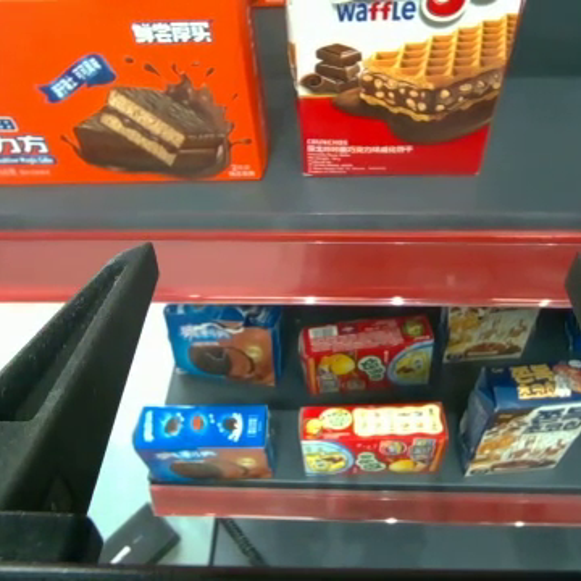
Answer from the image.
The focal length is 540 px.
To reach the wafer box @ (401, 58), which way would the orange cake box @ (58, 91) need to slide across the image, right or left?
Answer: Right.
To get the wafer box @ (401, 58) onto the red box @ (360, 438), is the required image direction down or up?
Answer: Down.
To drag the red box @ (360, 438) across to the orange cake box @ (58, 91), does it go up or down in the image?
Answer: Up.
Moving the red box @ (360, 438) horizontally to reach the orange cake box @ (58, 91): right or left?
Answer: Left.
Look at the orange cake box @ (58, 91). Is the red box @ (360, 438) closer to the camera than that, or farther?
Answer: Farther.
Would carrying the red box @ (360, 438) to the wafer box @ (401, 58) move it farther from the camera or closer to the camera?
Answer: Closer.
